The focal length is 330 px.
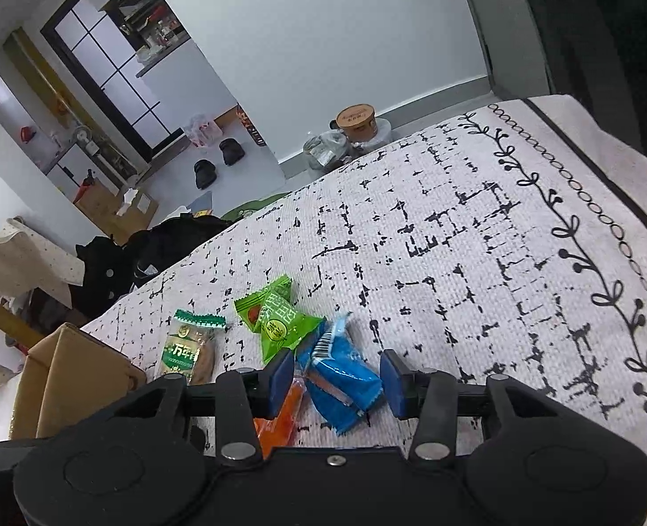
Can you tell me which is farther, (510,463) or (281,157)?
(281,157)

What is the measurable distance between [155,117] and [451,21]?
2.67 m

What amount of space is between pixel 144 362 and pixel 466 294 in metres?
0.30

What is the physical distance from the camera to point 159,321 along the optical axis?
1.025ft

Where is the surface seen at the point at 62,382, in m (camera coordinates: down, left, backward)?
(0.089, 0.204, -0.183)

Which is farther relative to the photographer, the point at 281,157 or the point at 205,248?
the point at 281,157

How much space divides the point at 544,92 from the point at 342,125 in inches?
26.94

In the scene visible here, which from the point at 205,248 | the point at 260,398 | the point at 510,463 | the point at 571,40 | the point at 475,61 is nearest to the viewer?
the point at 510,463

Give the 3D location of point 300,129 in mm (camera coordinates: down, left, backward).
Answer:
(-513, 92, -1199)

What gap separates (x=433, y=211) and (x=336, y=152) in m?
0.92

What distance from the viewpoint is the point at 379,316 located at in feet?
0.57

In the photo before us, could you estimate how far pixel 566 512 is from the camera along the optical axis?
3.0cm

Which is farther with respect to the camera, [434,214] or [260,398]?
[434,214]

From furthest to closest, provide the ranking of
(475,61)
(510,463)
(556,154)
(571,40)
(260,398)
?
(475,61) → (556,154) → (571,40) → (260,398) → (510,463)

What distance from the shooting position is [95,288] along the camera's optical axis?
1.20 m

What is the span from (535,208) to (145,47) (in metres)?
2.83

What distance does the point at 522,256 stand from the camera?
157 millimetres

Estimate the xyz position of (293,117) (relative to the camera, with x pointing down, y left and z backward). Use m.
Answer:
(-0.550, 0.117, -1.159)

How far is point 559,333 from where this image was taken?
0.414 ft

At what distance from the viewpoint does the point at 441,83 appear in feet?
3.56

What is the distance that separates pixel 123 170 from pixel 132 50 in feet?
3.77

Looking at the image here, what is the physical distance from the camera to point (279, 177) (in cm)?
135.5

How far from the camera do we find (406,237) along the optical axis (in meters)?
0.21
